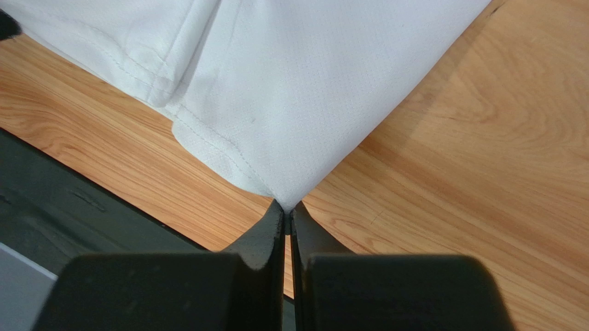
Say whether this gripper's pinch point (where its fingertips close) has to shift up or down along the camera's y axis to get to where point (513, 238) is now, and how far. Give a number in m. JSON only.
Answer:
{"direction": "down", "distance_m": 0.022}

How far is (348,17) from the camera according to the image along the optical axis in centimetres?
12.9

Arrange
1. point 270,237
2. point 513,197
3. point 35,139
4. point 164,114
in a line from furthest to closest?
point 35,139 > point 164,114 > point 513,197 > point 270,237

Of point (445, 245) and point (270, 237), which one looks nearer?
point (270, 237)

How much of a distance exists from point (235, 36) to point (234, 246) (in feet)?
0.344

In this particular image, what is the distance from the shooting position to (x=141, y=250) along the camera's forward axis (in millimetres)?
229

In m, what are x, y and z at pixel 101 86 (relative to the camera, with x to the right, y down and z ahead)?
(-0.119, -0.049, 0.185)

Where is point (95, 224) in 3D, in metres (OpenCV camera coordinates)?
(-0.154, 0.047, 0.232)

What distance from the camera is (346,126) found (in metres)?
0.139

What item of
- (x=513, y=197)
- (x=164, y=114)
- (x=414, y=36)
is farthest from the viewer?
(x=164, y=114)

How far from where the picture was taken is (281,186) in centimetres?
13.8

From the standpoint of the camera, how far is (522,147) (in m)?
0.136

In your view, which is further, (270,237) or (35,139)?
(35,139)

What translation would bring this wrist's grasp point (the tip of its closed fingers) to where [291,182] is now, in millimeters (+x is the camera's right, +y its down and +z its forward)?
(1, -9, -11)

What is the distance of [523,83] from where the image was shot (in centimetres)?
12.7

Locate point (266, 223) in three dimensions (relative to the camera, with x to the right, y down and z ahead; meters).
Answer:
(-0.008, 0.021, 0.105)

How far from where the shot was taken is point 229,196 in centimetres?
19.1

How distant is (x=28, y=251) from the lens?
267 millimetres

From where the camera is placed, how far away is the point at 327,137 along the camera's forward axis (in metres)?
0.140

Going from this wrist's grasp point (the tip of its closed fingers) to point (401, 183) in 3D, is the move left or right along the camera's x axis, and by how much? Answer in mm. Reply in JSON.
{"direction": "right", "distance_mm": 59}

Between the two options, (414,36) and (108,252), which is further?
(108,252)

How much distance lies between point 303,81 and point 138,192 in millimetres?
147

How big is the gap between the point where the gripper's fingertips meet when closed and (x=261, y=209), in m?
0.044

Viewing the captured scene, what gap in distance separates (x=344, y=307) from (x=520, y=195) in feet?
0.515

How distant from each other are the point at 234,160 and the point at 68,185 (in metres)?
0.158

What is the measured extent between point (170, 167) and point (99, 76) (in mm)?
68
